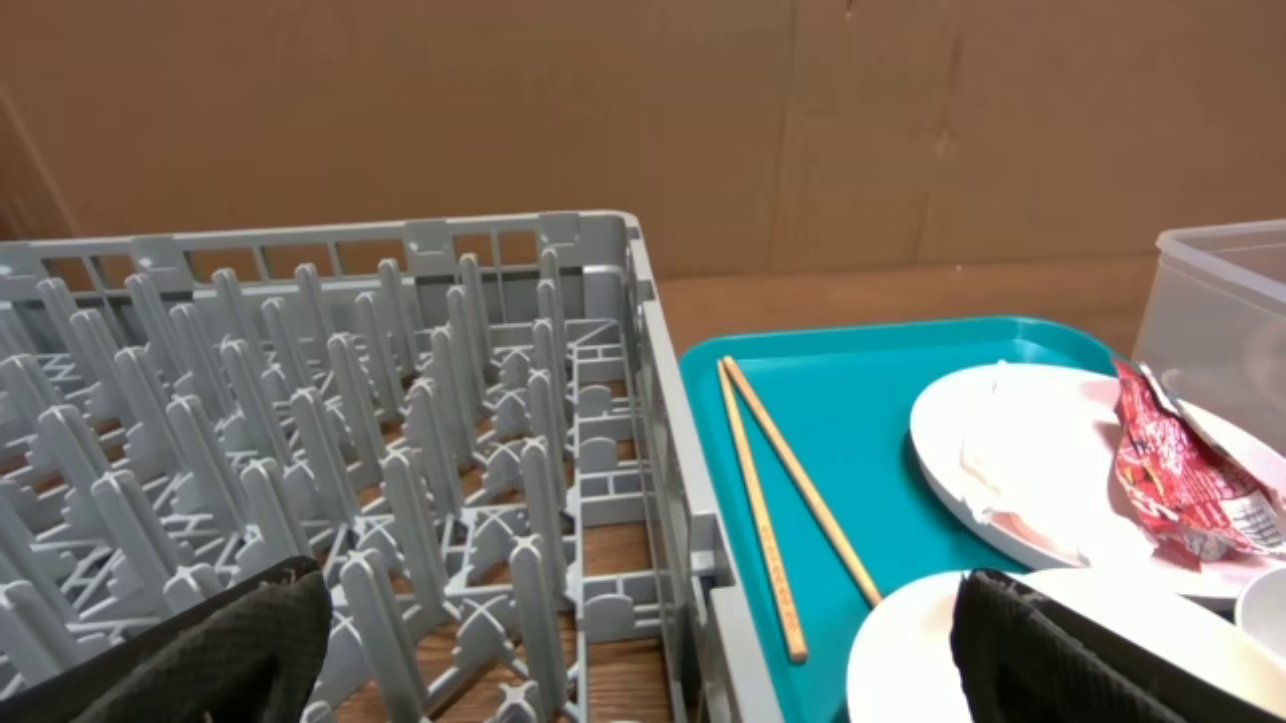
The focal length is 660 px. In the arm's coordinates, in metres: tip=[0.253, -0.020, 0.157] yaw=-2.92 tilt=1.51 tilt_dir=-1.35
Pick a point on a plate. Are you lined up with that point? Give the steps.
Plate: pixel (939, 426)
Going straight down, the gripper lands: below the image
Error right in the image ≈ 0.168 m
Error up in the image ≈ 0.241 m
Image right, in the arm's axes = (cos(yaw), sin(yaw)) = (cos(-2.92), sin(-2.92)) = (-0.976, -0.220)
Image up, in the arm's axes = (-sin(yaw), cos(yaw)) = (0.220, -0.976)
Move = error right × image right + error up × image up = 0.168 × (-0.976, -0.220) + 0.241 × (0.220, -0.976) = (-0.111, -0.272) m
Goal = tip + move = (0.253, -0.020) + (-0.111, -0.272) = (0.142, -0.292) m
Length of the move = √((-0.111)² + (-0.272)²) = 0.294 m
Lined up (within 0.02 m)? 0.294 ≥ 0.02, so no
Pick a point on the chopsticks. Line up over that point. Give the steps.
Chopsticks: pixel (760, 503)
Going straight down, the gripper lands: below the image
Error right in the image ≈ 0.059 m
Error up in the image ≈ 0.193 m
Image right, in the arm's axes = (cos(yaw), sin(yaw)) = (cos(-2.92), sin(-2.92)) = (-0.976, -0.220)
Image up, in the arm's axes = (-sin(yaw), cos(yaw)) = (0.220, -0.976)
Move = error right × image right + error up × image up = 0.059 × (-0.976, -0.220) + 0.193 × (0.220, -0.976) = (-0.015, -0.201) m
Goal = tip + move = (0.253, -0.020) + (-0.015, -0.201) = (0.238, -0.221) m
Length of the move = √((-0.015)² + (-0.201)²) = 0.202 m
Lined up to begin with (within 0.02 m)? 0.202 ≥ 0.02, so no
